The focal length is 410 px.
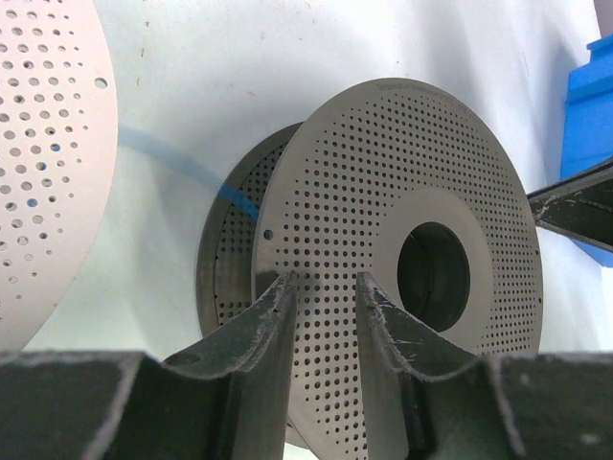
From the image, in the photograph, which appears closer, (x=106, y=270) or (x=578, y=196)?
(x=106, y=270)

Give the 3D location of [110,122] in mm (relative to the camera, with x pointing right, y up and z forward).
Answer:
(-58, 32, 126)

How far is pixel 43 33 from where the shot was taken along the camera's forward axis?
11.8cm

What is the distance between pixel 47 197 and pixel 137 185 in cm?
7.8

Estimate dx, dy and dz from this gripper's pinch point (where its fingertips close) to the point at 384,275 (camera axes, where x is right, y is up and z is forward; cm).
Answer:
(2.8, -0.1, 3.1)

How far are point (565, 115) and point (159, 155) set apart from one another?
0.455 m

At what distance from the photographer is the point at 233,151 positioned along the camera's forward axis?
22.0 centimetres

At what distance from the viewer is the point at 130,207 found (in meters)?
0.189

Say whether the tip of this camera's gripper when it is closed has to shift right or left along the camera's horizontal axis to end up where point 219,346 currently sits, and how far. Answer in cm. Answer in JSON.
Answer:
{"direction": "left", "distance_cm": 2.4}

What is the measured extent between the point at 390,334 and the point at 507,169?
0.195 meters

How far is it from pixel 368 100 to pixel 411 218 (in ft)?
0.190

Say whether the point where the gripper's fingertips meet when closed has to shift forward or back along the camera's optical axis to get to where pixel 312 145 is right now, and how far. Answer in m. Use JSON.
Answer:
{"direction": "forward", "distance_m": 0.018}

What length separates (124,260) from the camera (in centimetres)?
18.5

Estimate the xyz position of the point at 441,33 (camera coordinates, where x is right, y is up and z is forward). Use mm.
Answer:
(113, 164, 337)

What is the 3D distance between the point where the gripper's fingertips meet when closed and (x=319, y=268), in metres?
0.013

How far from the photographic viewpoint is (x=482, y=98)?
0.361 metres

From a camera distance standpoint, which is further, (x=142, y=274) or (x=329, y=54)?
(x=329, y=54)

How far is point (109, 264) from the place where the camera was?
0.182m

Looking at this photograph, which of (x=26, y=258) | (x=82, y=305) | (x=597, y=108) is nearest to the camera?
(x=26, y=258)

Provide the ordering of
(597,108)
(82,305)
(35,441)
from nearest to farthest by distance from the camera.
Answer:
(35,441) → (82,305) → (597,108)

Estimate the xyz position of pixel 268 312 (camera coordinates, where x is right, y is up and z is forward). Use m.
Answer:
(-0.009, -0.021, 0.103)

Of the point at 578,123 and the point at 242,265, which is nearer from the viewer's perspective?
the point at 242,265

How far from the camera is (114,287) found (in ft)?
0.596

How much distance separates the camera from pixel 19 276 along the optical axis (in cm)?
10.9

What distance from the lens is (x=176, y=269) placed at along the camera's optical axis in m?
0.197

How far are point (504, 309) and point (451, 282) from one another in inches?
1.56

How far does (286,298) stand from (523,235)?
189mm
